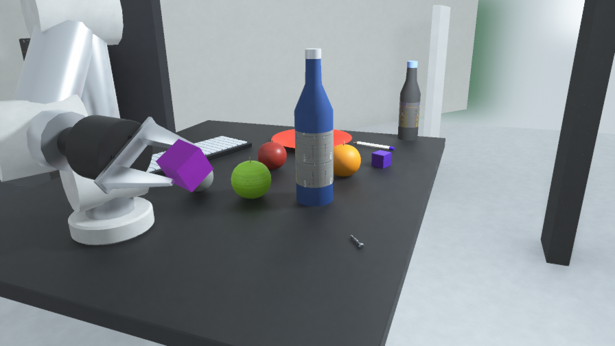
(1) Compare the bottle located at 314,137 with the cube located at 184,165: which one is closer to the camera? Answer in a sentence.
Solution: Between the bottle located at 314,137 and the cube located at 184,165, the one closer to the camera is the cube.
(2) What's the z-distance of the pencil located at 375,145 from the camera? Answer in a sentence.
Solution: Looking through the camera, the pencil located at 375,145 is about 124.4 cm away.
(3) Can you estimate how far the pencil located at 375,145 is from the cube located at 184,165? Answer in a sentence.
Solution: Measured point to point, the cube located at 184,165 and the pencil located at 375,145 are 83.9 cm apart.
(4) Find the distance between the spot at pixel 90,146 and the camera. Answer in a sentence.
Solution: The estimated depth of the spot at pixel 90,146 from the camera is 51.0 cm.
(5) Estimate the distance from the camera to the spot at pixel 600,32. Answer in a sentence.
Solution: Measured from the camera, the spot at pixel 600,32 is 189.6 cm away.
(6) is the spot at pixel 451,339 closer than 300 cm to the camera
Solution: Yes.
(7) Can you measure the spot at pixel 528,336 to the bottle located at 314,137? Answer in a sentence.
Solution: The spot at pixel 528,336 and the bottle located at 314,137 sit about 150.1 cm from each other.
